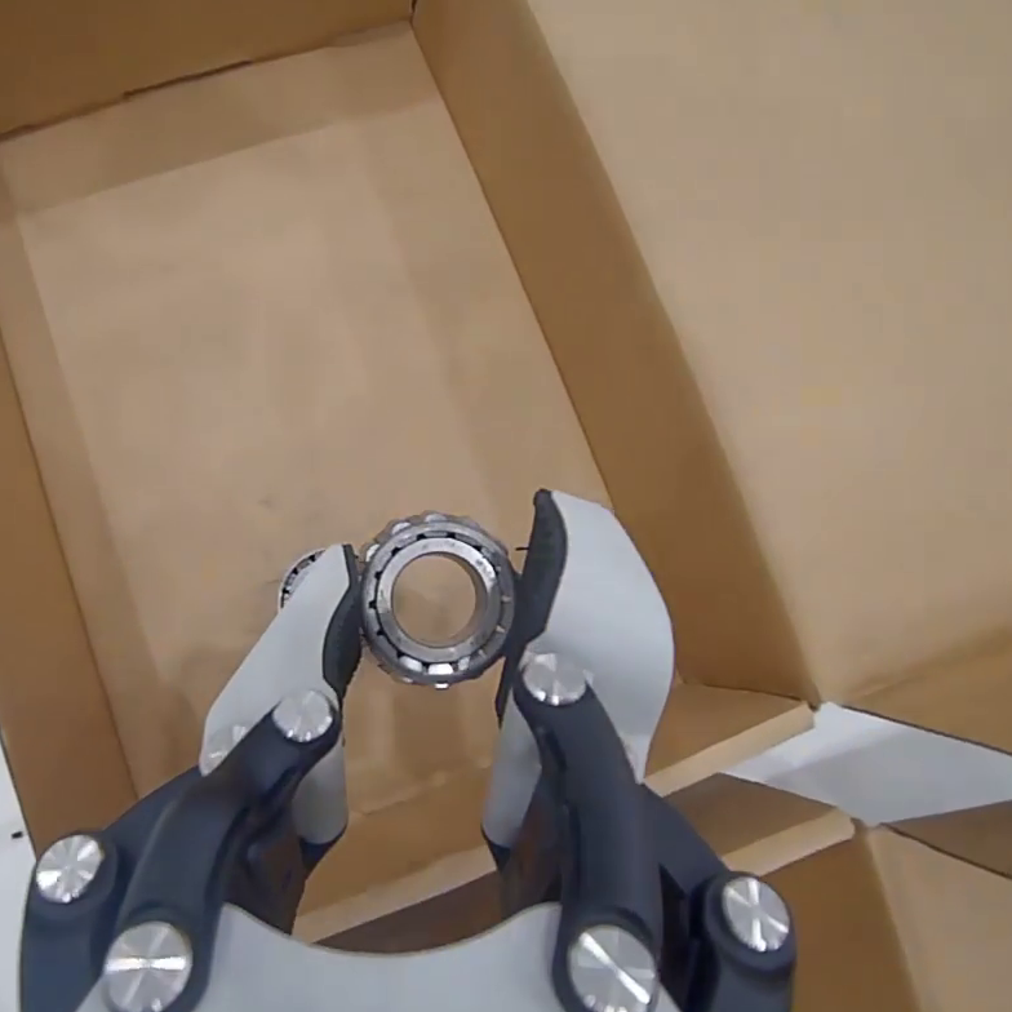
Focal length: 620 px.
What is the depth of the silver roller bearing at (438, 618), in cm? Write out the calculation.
Real size ≈ 3.3 cm
Endpoints: (438, 514), (438, 687)
Size in pixels = 687 - 514 = 173 px
Distance = focal length * real size / size in pixels = 620 * 3.3 / 173 = 11.8 cm
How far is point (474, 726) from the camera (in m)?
0.22
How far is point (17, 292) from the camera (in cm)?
23.1
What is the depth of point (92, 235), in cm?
23.6
